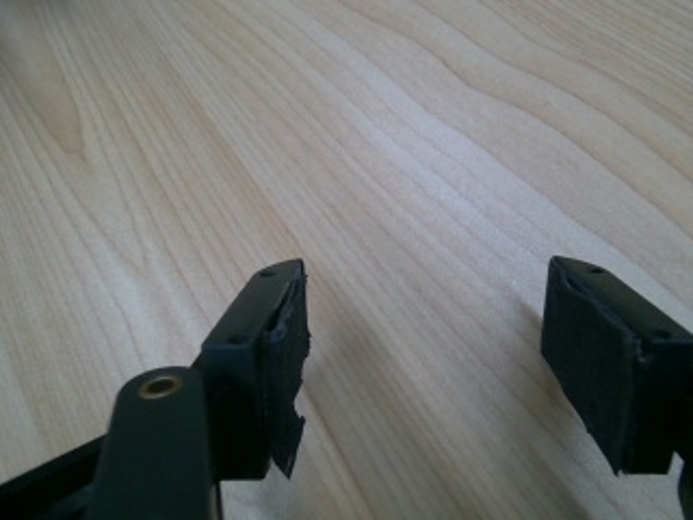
1. Report the depth value at the spot at 585,228.
12 cm
2. Depth of the spot at 1,159 from the viewer?
16 cm
3. Distance of the spot at 681,354 from the lens?
6 cm
